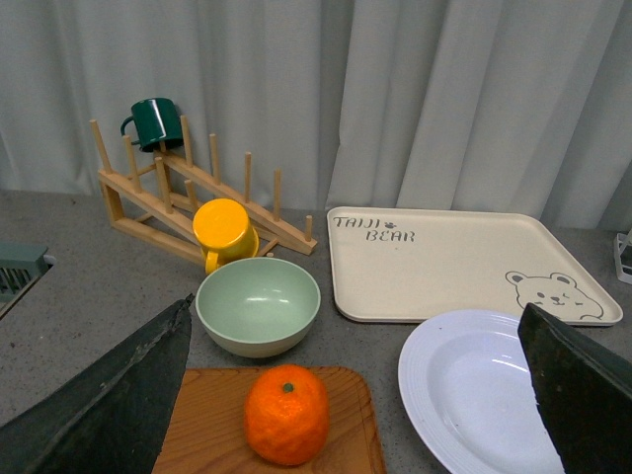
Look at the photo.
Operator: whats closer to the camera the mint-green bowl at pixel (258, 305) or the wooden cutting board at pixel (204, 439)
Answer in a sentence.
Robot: When the mint-green bowl at pixel (258, 305) and the wooden cutting board at pixel (204, 439) are compared by distance to the camera, the closer is the wooden cutting board.
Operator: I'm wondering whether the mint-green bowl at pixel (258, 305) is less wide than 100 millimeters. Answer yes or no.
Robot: No.
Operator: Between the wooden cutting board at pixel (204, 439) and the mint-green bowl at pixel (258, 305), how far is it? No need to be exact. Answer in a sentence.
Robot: The distance separating the mint-green bowl at pixel (258, 305) and the wooden cutting board at pixel (204, 439) is roughly 17 centimeters.
